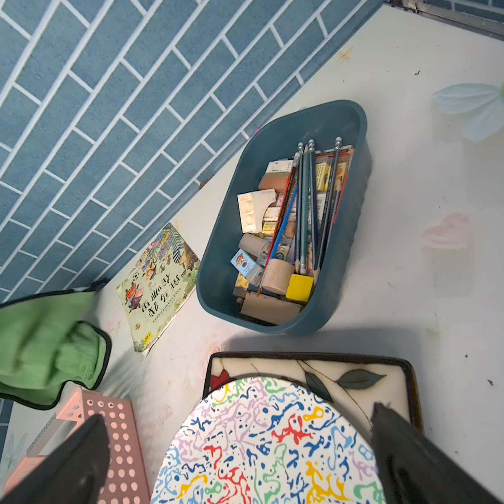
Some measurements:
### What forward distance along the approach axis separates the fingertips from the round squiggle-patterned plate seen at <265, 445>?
Around 9.6 centimetres forward.

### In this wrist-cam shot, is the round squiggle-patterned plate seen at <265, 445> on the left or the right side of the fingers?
Right, as far as I can tell.

